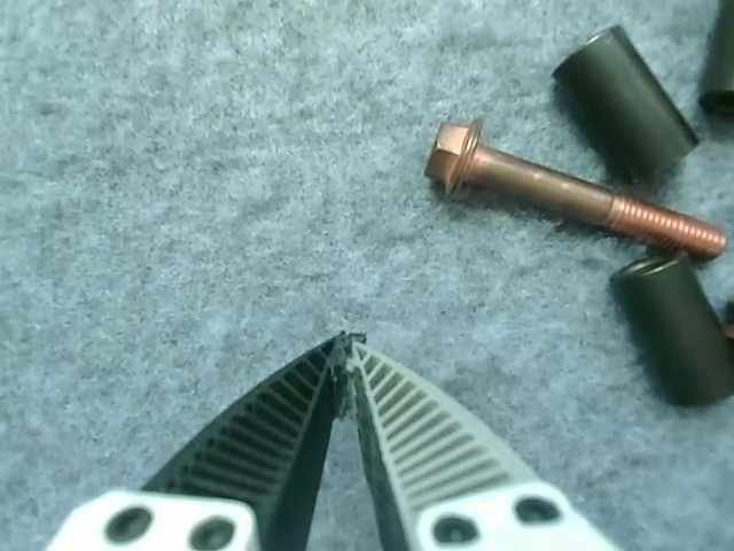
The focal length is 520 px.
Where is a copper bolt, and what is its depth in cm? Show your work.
Position in the image: (562, 189)
Opposite edges: (432, 149), (686, 214)
Apparent size = sqrt((686 - 432)**2 + (214 - 149)**2) = 262 px
Real size ~ 6.6 cm
Distance = focal length * real size / apparent size = 520 * 6.6 / 262 = 13.1 cm
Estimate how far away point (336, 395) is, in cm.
12.1
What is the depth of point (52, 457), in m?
0.15
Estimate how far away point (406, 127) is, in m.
0.14
